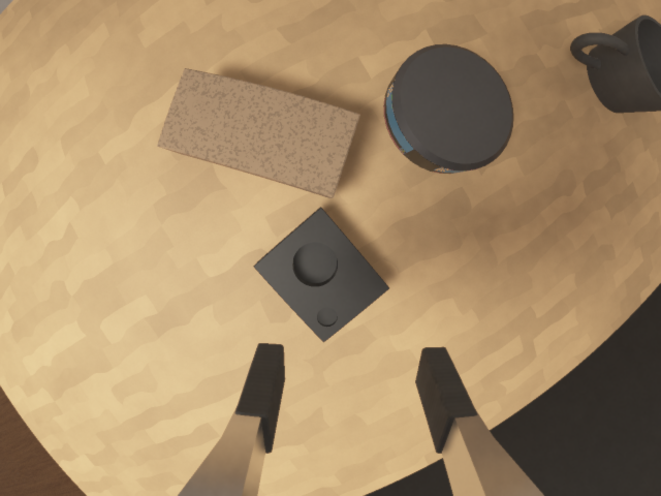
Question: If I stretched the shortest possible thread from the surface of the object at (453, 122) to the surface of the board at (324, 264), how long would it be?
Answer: About 2.5 inches

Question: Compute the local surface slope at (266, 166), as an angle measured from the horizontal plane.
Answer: About 0°

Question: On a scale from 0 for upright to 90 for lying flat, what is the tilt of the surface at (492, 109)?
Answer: About 90°

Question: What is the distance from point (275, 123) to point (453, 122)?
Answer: About 4.2 inches

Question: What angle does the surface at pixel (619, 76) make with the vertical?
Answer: About 6°

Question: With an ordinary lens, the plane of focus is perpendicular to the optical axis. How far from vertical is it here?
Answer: About 82°

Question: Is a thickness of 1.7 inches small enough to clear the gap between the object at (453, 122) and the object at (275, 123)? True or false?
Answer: False

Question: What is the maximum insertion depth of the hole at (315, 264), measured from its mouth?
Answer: About 0.4 inches

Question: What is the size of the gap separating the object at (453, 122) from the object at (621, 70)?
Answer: About 3.3 inches

